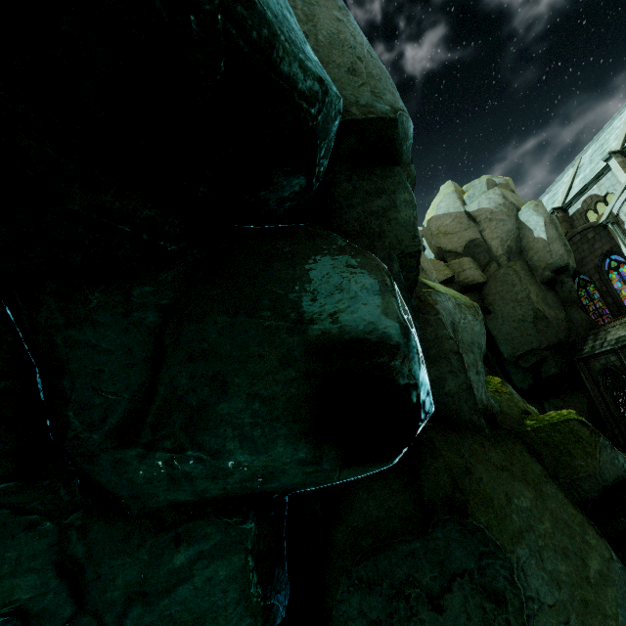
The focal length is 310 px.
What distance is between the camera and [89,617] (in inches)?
133

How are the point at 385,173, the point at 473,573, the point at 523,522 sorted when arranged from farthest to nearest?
the point at 385,173 → the point at 523,522 → the point at 473,573

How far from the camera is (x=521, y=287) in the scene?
21.6m

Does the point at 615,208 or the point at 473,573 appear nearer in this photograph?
the point at 473,573

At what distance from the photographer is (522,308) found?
70.8 feet

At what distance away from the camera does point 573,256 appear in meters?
22.3

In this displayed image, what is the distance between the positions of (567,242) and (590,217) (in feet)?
28.3

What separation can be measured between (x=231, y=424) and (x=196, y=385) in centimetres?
58

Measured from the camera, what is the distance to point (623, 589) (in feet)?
13.2

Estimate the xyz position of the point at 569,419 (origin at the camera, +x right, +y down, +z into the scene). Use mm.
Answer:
(4941, 2042, 6023)

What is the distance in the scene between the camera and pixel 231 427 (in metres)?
3.28

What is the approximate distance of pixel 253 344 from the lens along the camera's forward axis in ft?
11.3

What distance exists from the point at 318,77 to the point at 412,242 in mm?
3275

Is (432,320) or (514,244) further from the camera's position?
(514,244)

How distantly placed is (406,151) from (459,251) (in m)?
21.9

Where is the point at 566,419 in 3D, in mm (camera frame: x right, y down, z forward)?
(4919, 2057, 6066)

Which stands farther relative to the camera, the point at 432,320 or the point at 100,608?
the point at 432,320

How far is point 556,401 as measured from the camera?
2127 centimetres

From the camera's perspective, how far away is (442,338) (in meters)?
5.83

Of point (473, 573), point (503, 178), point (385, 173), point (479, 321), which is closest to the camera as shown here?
point (473, 573)

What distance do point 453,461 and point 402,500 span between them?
3.16 feet

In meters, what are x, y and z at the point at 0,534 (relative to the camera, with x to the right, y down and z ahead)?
(-3.20, 2.27, 3.20)

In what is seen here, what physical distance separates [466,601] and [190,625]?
329cm
